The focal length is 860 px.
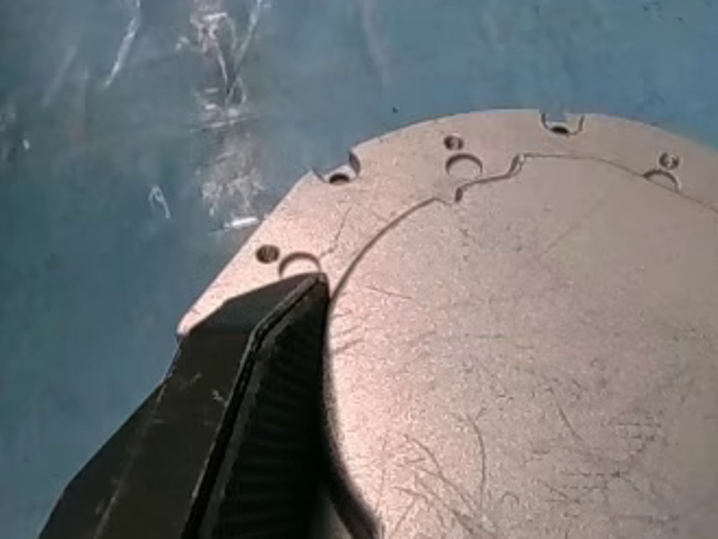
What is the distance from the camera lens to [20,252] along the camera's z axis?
0.582 feet

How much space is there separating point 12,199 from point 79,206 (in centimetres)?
1.5

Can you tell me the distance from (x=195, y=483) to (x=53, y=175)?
136 mm

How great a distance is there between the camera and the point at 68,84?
0.203m

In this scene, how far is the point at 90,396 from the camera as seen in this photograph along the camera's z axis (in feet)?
0.518

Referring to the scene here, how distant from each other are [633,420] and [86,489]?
5.3 cm

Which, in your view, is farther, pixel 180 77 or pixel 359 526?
pixel 180 77

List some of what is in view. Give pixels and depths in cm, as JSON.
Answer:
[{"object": "lid", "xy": [555, 396], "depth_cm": 9.1}]

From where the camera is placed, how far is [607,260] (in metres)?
0.101

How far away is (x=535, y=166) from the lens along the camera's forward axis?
0.110 metres

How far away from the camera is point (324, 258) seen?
110mm

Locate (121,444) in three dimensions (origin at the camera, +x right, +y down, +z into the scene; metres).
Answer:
(-0.019, 0.014, 0.073)

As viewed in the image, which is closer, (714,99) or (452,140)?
(452,140)

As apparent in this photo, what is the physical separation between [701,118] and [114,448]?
148 millimetres

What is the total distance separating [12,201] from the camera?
0.608ft

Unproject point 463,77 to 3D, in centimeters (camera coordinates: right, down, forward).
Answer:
(2.4, -4.3, 19.3)

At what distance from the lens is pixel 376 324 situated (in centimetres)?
9.8

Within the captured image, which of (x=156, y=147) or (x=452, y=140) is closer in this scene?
(x=452, y=140)
